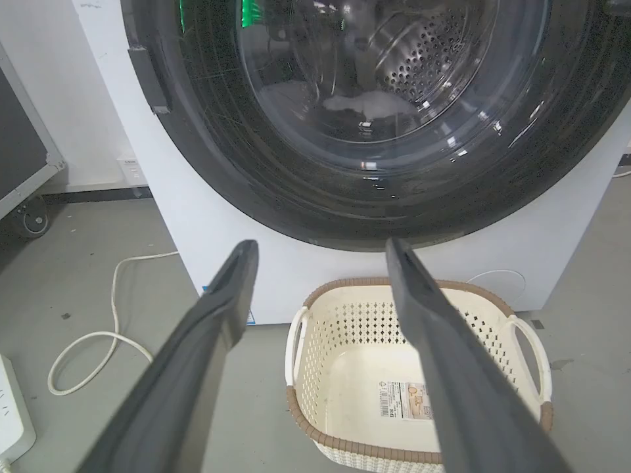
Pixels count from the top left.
1. The point at (627, 369) — depth? Tell me briefly.
Estimated at 496 millimetres.
2. What's the depth of the washing machine door located at (381, 196) in this frame? Tell me briefly.
Maybe 393 millimetres.
3. Can you tell me which is farther away, the point at (202, 275) or the point at (353, 244)? Tell me briefly.
The point at (202, 275), it's more distant.
4. is the point at (360, 420) closer than 280 millimetres to the camera
No.
5. The point at (360, 420) from the washing machine door located at (381, 196), distance? Tell me briefly.
~343 millimetres
6. How much is the distance from the point at (503, 258) to the point at (351, 105)? Tell me briefly.
331 millimetres or so.
